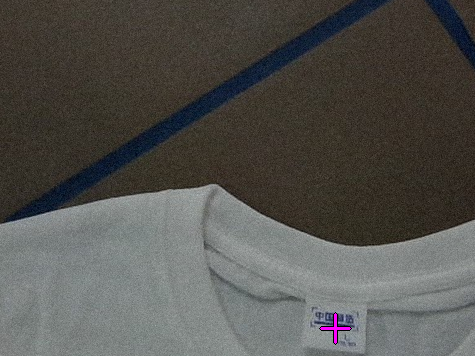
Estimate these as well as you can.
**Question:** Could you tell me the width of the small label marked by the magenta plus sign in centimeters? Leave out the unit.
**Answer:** 3.0

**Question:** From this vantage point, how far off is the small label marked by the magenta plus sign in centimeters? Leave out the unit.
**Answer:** 27.5

